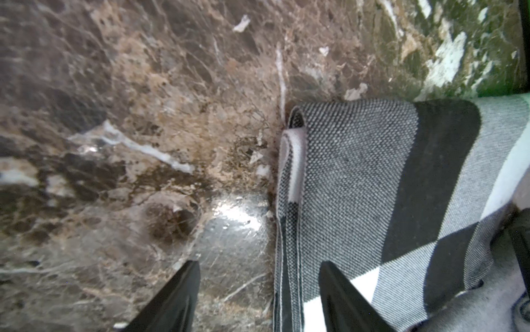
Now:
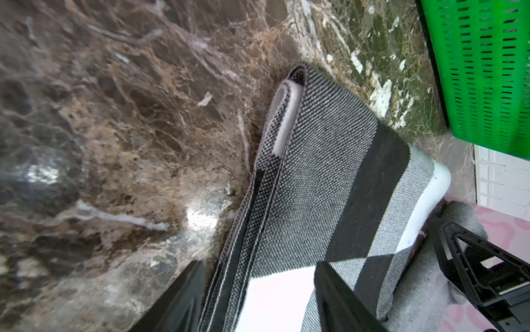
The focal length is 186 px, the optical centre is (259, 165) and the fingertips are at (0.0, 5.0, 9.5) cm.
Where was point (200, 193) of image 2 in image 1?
[229, 138]
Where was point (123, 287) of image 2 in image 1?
[145, 228]
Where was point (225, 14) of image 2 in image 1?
out of view
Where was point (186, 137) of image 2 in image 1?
[218, 67]
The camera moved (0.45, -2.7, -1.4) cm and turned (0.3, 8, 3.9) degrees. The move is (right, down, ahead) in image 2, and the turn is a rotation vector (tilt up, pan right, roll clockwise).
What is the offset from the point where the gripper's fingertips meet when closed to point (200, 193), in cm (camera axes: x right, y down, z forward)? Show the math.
Same point in image 1: (229, 138)
Lens distortion: small
Corrected for the turn = (229, 138) rotated by (-0.3, -8, -3.9) degrees = (200, 141)
Disparity in y = 141 - 193 = -52 px
Pixels from centre = 141 - 165 = -24 px
Depth = (focal length · move down - pixels from centre · move ahead) / disparity = (186 · (-2.7) - (-24) · (-1.4)) / (-52) = (-502.2 - 33.6) / (-52) = -535.8 / (-52) = 10.3 cm
Right of the camera = (x - centre x) · depth / focal length = (200 - 259) · 10.3 / 186 = -3.3 cm
Down from the camera = (y - centre y) · depth / focal length = (193 - 165) · 10.3 / 186 = 1.6 cm
Offset = (right, down, depth) - fingertips = (-3.3, 1.6, 10.3) - (0.0, 5.0, 9.5) = (-3.3, -3.4, 0.8) cm
Between the fingers? no
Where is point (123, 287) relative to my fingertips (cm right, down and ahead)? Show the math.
Same point in image 1: (145, 228)
Lens distortion: small, but non-square pixels can throw off triangulation
Depth ≈ 10.2 cm
Right of the camera ≈ -7.5 cm
Down from the camera ≈ 6.3 cm
Offset = (right, down, depth) - fingertips = (-7.5, 6.3, 10.2) - (0.0, 5.0, 9.5) = (-7.5, 1.3, 0.7) cm
Between the fingers? no
